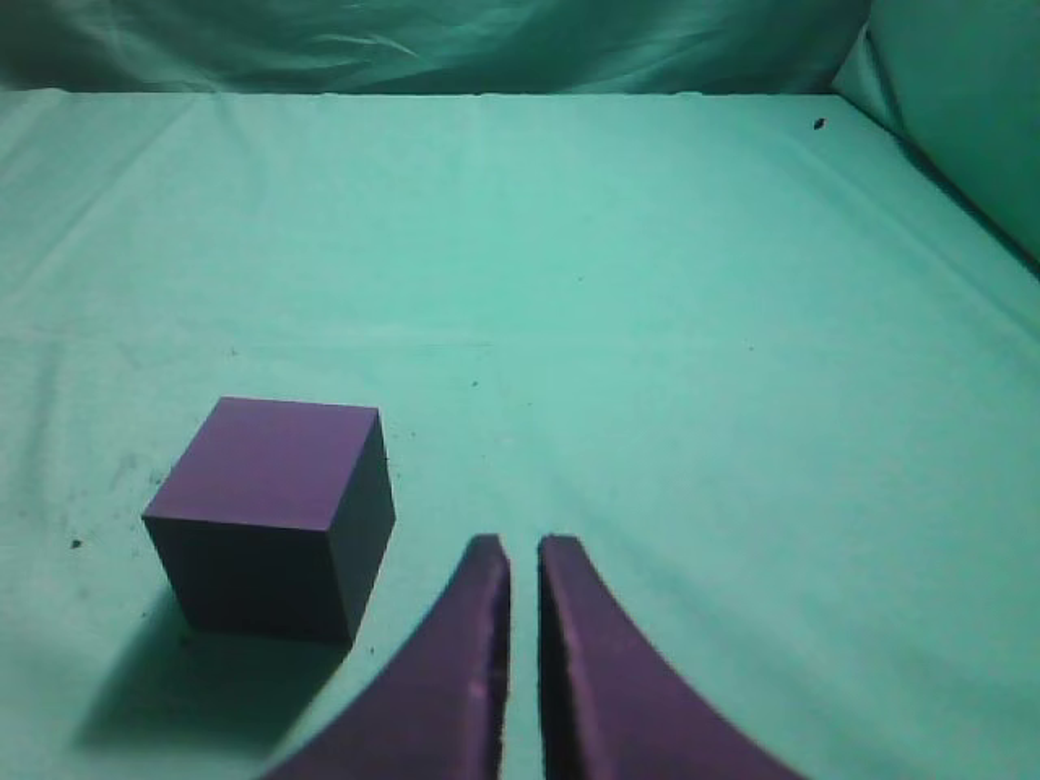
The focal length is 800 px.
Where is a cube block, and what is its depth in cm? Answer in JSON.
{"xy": [273, 517], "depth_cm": 22.3}
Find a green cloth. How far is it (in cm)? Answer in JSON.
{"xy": [683, 325], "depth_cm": 38.8}
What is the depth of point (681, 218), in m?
0.478
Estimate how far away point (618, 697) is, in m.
0.075
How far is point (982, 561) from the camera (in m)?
0.272
